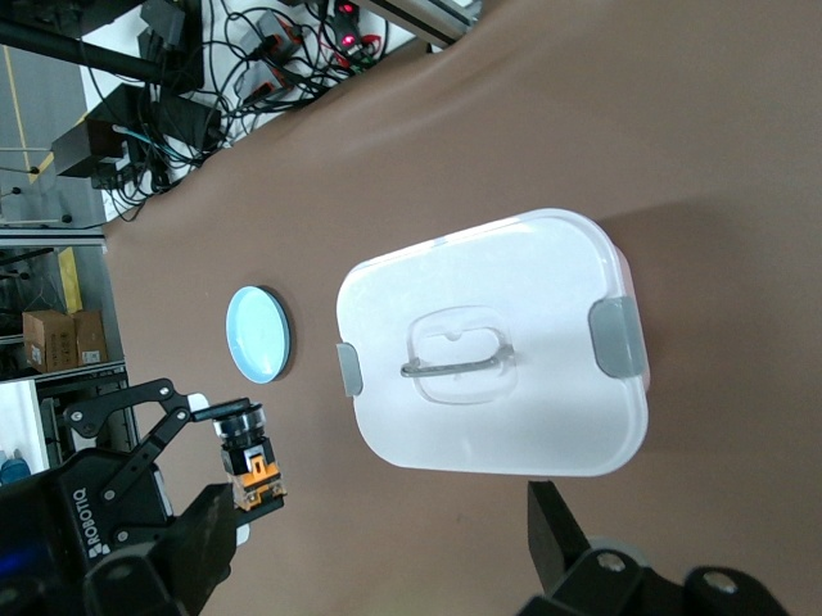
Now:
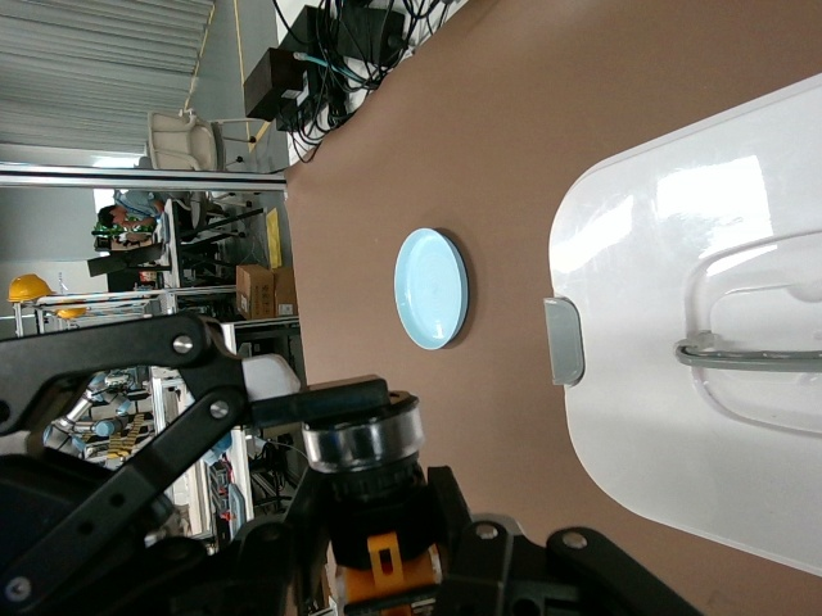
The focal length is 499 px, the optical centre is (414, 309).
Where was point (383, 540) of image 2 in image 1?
[256, 459]
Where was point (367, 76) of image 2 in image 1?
[190, 156]
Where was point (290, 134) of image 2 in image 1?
[108, 192]
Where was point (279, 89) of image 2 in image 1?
[98, 156]
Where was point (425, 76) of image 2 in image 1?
[243, 165]
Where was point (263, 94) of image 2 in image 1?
[81, 158]
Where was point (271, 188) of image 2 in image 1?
[87, 242]
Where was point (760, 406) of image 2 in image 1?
[442, 393]
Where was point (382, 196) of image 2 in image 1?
[209, 257]
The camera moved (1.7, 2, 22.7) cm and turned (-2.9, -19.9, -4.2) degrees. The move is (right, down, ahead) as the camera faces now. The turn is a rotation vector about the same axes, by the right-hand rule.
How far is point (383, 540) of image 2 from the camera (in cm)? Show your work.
Same point in image 1: (256, 459)
Lens distortion: small
With the camera's turn undone = (256, 459) rotated by (2.9, 19.9, 4.2) degrees = (426, 420)
Disparity in y = 420 - 540 = -120 px
Pixels from centre = 420 - 309 = 111 px
Depth = (focal length * move down - pixels from centre * move ahead) / disparity = (499 * 2 - 111 * 22.7) / (-120) = (998 - 2519.7) / (-120) = -1521.7 / (-120) = 12.7 cm
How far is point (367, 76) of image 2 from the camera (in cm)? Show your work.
Same point in image 1: (190, 156)
Lens distortion: small
With the camera's turn undone = (190, 156) rotated by (2.9, 19.9, 4.2) degrees = (386, 133)
Disparity in y = 133 - 76 = 57 px
Pixels from centre = 133 - 309 = -176 px
Depth = (focal length * move down - pixels from centre * move ahead) / disparity = (499 * 2 - (-176) * 22.7) / 57 = (998 - (-3995.2)) / 57 = 4993.2 / 57 = 87.6 cm
